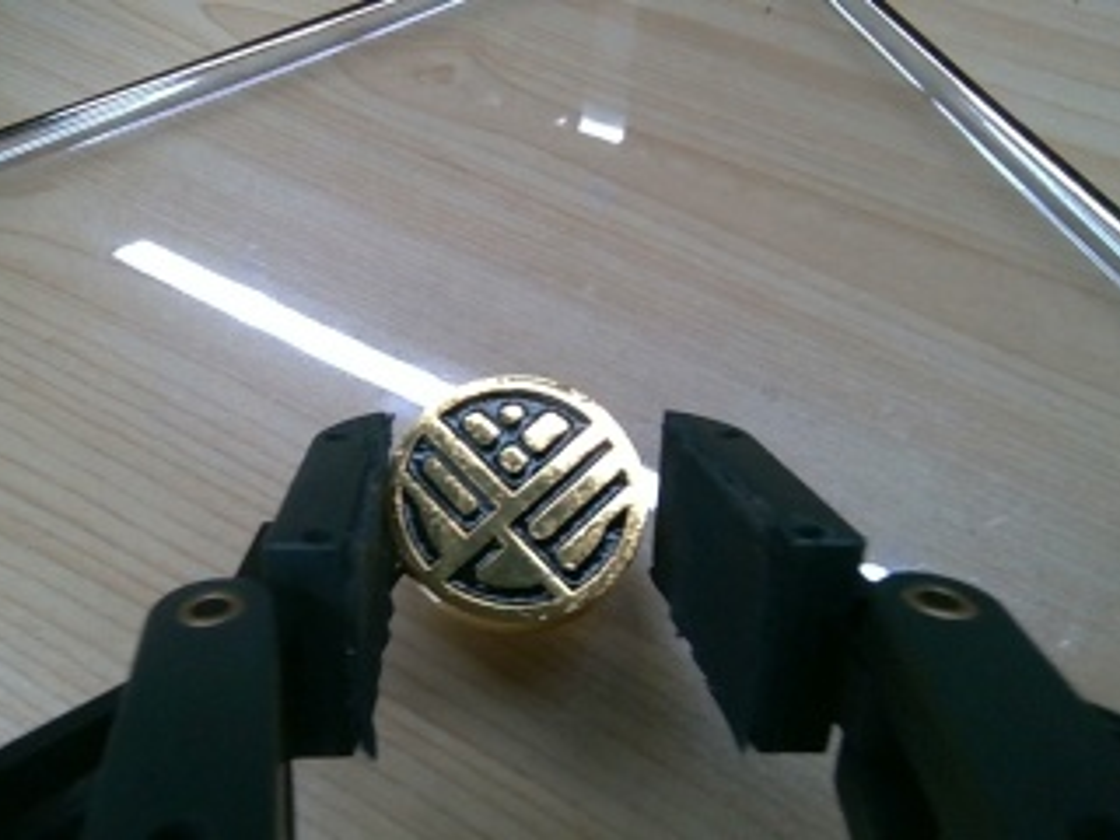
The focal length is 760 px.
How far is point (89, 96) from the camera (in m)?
0.171
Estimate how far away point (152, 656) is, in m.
0.060
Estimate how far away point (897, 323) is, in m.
0.136
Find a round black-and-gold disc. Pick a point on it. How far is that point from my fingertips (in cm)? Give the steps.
Where the fingertips would meet: at (520, 464), depth ≈ 11.2 cm
Round black-and-gold disc: at (516, 495), depth ≈ 8.9 cm
Ahead = object depth − fingertip depth = 8.9 − 11.2 = -2.3 cm
Right of the fingertips ≈ -0.2 cm
Down from the fingertips ≈ 0.2 cm
Distance = √(ahead² + right² + down²) = √((-2.3)² + (-0.2)² + 0.2²) = 2.3 cm
